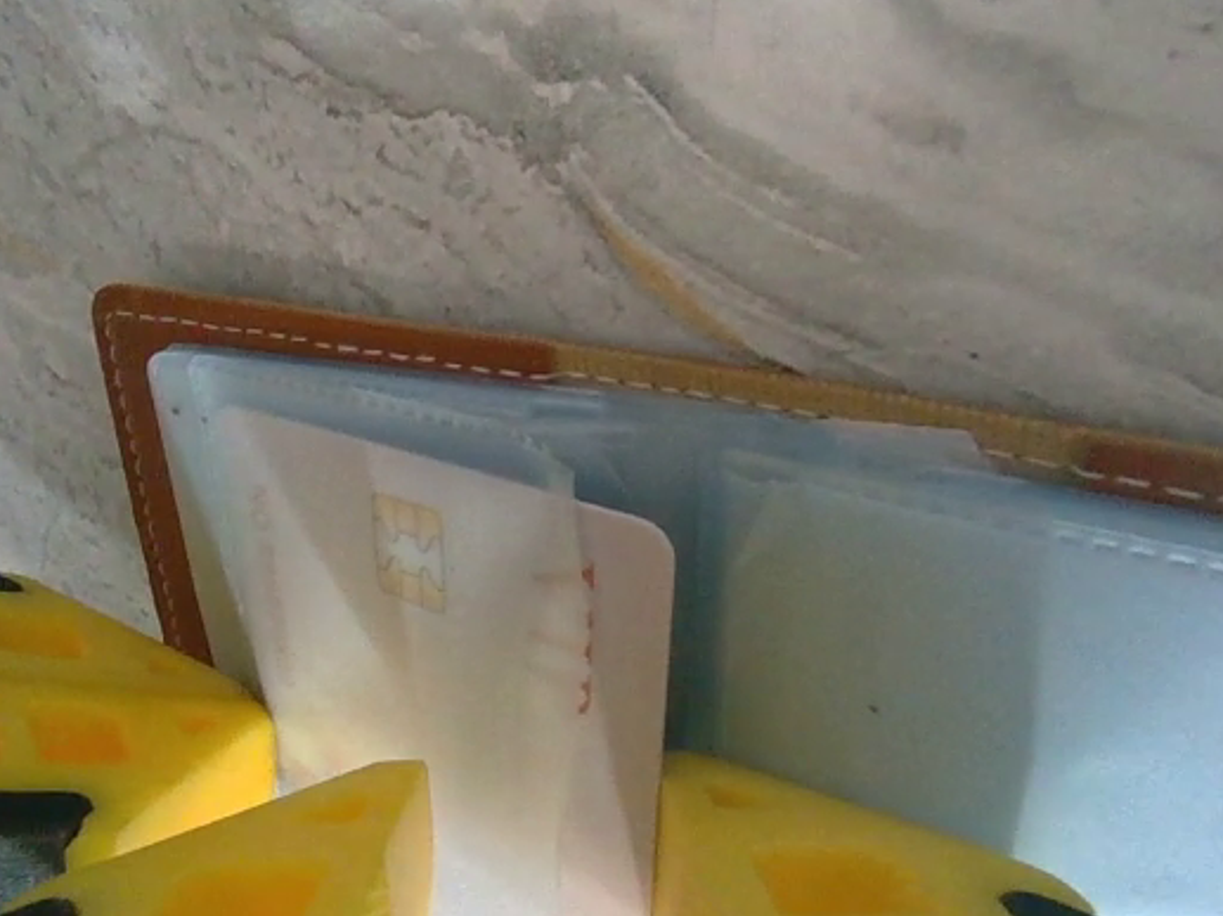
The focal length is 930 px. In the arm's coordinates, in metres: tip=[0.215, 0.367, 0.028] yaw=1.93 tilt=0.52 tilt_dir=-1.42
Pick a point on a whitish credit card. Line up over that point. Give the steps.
Whitish credit card: pixel (476, 590)
Spot straight below the gripper: (536, 798)
Gap right in the picture ≈ -0.005 m
Gap up in the picture ≈ 0.022 m
Picture right, in the arm's axes = (cos(yaw), sin(yaw)) = (cos(1.93), sin(1.93)) = (-0.352, 0.936)
Picture up, in the arm's axes = (-sin(yaw), cos(yaw)) = (-0.936, -0.352)
Move = gap right × picture right + gap up × picture up = -0.005 × (-0.352, 0.936) + 0.022 × (-0.936, -0.352) = (-0.019, -0.012) m
Goal = tip + move = (0.215, 0.367) + (-0.019, -0.012) = (0.196, 0.355) m
Distance to move = √((-0.019)² + (-0.012)²) = 0.022 m
Lined up before the move (within 0.02 m)? 0.022 ≥ 0.02, so no
